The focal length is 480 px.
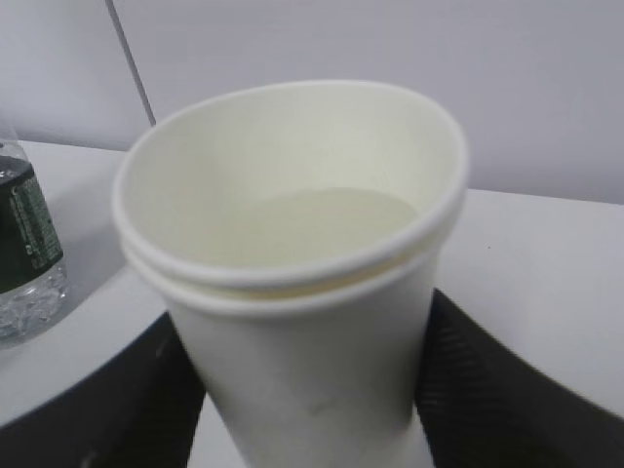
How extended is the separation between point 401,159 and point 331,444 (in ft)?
0.230

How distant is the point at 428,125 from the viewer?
0.365ft

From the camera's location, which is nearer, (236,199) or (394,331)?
(394,331)

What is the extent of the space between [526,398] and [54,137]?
0.554 m

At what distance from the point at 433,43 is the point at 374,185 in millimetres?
174

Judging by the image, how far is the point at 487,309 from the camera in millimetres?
218

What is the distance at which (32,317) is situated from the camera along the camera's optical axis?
0.828 ft

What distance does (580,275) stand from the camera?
22.5 cm

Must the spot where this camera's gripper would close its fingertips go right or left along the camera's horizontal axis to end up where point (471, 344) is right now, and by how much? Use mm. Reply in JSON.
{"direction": "right", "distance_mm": 30}

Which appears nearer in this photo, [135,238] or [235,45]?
[135,238]

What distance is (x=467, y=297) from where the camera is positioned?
0.743ft

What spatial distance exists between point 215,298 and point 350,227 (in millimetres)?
66

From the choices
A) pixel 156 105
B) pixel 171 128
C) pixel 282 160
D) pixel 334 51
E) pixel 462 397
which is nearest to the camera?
pixel 462 397

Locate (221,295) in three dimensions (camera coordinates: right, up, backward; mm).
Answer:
(-15, -13, -79)

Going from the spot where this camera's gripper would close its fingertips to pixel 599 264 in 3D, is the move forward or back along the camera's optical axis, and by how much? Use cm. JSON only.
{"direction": "forward", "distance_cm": 10.7}

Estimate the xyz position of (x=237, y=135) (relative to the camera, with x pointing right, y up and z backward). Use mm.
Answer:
(-21, 22, -131)

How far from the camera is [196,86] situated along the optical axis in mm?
375

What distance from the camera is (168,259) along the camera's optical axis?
3.17 inches

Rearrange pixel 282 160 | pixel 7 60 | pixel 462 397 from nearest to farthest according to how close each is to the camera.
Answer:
pixel 462 397 → pixel 282 160 → pixel 7 60

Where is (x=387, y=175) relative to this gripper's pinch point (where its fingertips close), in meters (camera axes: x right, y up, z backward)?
(0.021, 0.037, -0.008)

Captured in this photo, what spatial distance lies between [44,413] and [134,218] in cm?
3.8

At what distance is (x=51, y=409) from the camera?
7.1 centimetres

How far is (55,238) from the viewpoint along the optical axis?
0.254 meters

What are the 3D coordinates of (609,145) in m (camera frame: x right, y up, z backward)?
(0.160, 0.038, -0.262)

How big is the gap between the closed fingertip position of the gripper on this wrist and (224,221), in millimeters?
36

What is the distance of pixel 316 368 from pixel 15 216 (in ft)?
0.668

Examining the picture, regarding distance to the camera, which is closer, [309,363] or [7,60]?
[309,363]
